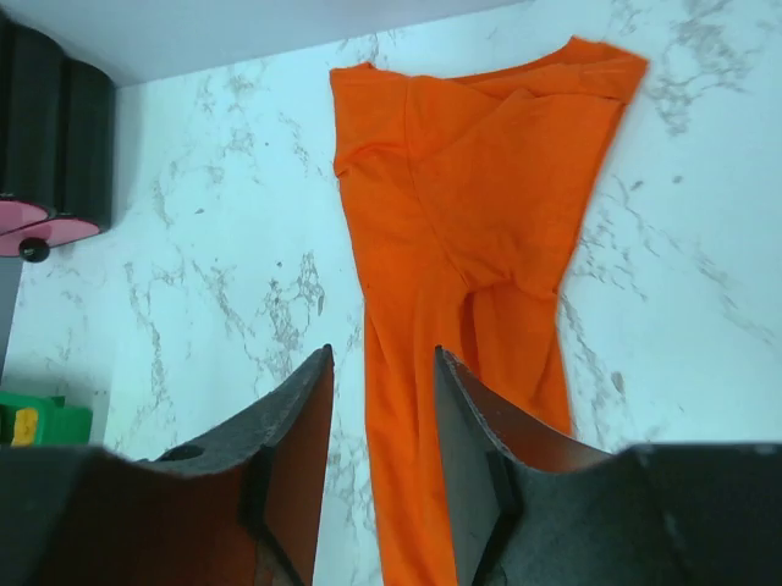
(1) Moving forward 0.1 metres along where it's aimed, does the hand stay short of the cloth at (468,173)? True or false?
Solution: true
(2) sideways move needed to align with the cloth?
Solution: 0.068 metres right
